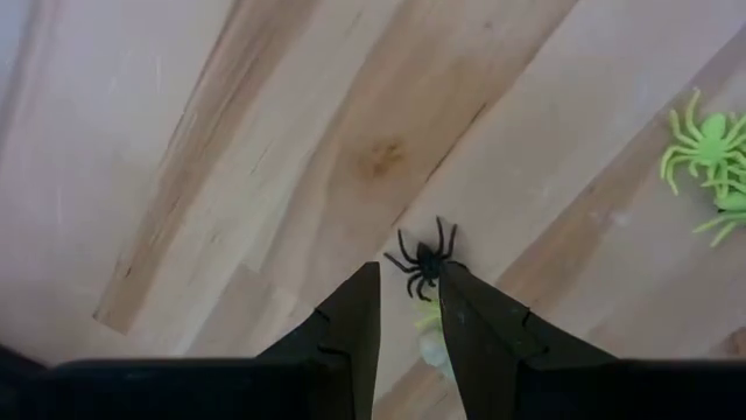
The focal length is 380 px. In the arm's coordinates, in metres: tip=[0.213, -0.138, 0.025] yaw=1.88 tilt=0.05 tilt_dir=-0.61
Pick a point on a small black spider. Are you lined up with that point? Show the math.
Small black spider: pixel (428, 261)
Spot straight below the gripper: (407, 229)
Gap right in the image ~ 0.008 m
Gap up in the image ~ -0.013 m
Image right, in the arm's axes = (cos(yaw), sin(yaw)) = (cos(1.88), sin(1.88)) = (-0.304, 0.953)
Image up, in the arm's axes = (-sin(yaw), cos(yaw)) = (-0.953, -0.304)
Move = gap right * image right + gap up * image up = 0.008 * (-0.304, 0.953) + (-0.013) * (-0.953, -0.304) = (0.010, 0.012) m
Target = tip + move = (0.213, -0.138) + (0.010, 0.012) = (0.223, -0.126) m
Length of the move = sqrt(0.010**2 + 0.012**2) = 0.016 m
Lined up (within 0.02 m)? 0.016 < 0.02, so yes
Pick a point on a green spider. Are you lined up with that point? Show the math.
Green spider: pixel (708, 147)
Spot straight below the gripper: (407, 229)
Gap right in the image ~ 0.095 m
Gap up in the image ~ 0.034 m
Image right, in the arm's axes = (cos(yaw), sin(yaw)) = (cos(1.88), sin(1.88)) = (-0.304, 0.953)
Image up, in the arm's axes = (-sin(yaw), cos(yaw)) = (-0.953, -0.304)
Move = gap right * image right + gap up * image up = 0.095 * (-0.304, 0.953) + 0.034 * (-0.953, -0.304) = (-0.061, 0.080) m
Target = tip + move = (0.213, -0.138) + (-0.061, 0.080) = (0.152, -0.058) m
Length of the move = sqrt((-0.061)**2 + 0.080**2) = 0.101 m
Lined up (within 0.02 m)? 0.101 >= 0.02, so no
